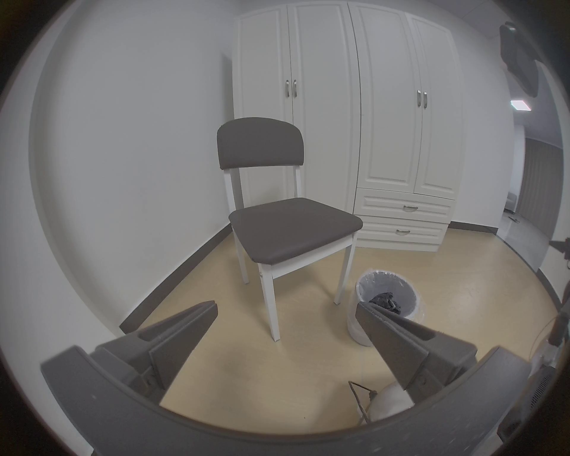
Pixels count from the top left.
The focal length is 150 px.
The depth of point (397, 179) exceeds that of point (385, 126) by 12 cm.
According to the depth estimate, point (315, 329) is 57 cm from the camera.
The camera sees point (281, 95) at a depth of 74 cm.
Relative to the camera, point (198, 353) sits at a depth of 46 cm.
